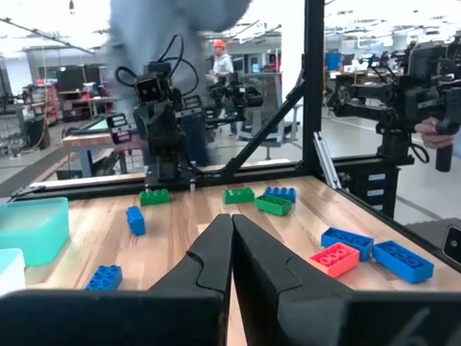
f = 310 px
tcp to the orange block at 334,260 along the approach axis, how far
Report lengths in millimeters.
Approx. 235 mm.
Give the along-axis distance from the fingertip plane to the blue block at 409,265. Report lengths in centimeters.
Approx. 21.5 cm.
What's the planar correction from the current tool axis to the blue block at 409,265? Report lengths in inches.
Right: 9.1 in, down: 6.8 in.
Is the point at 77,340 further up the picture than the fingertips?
No.
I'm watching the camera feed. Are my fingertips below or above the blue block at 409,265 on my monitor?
Above.
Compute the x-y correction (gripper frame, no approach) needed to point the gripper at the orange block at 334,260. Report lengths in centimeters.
Right: 14.9 cm, down: 17.9 cm.
